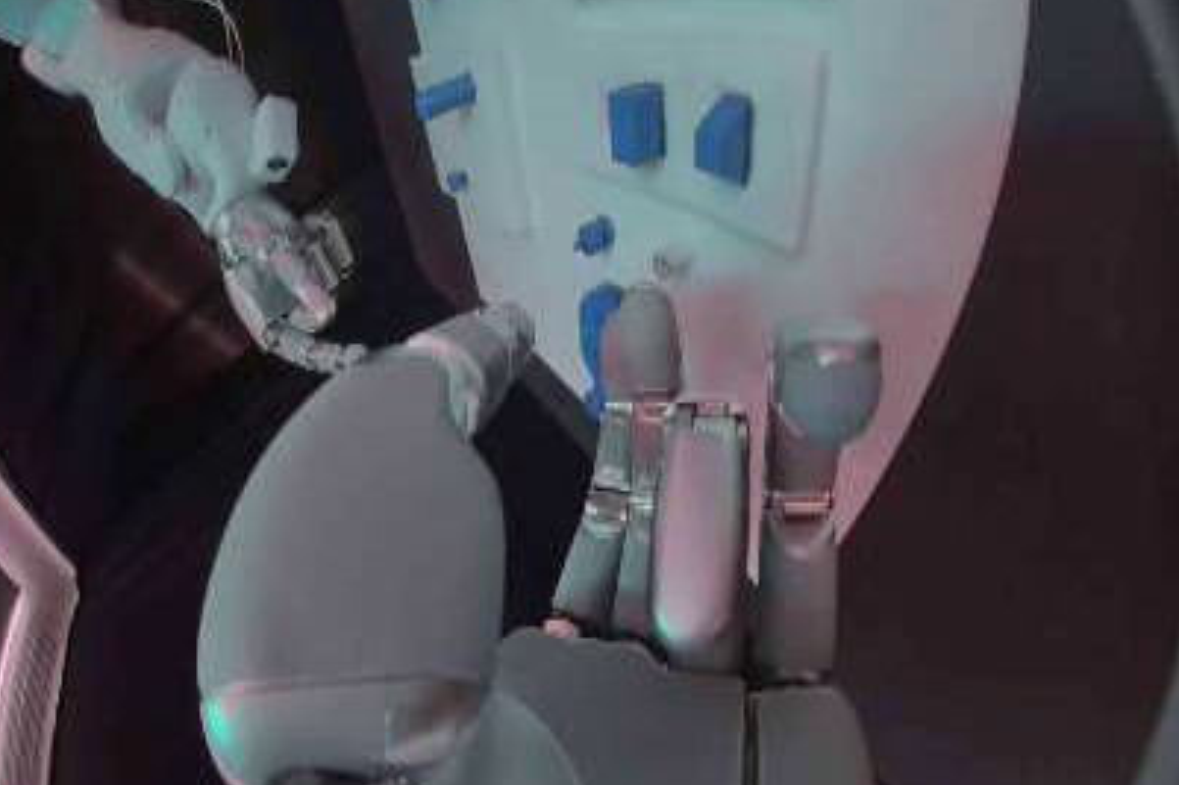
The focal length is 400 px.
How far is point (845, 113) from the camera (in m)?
0.075
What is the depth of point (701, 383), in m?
0.181
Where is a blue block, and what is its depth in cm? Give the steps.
Location: (724, 136)
Opposite edges: (723, 98), (723, 177)
Apparent size = 177 - 98 = 79 px
Physical size: about 2.0 cm
Distance = focal length * physical size / apparent size = 400 * 2.0 / 79 = 10.1 cm
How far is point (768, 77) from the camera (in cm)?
8.6
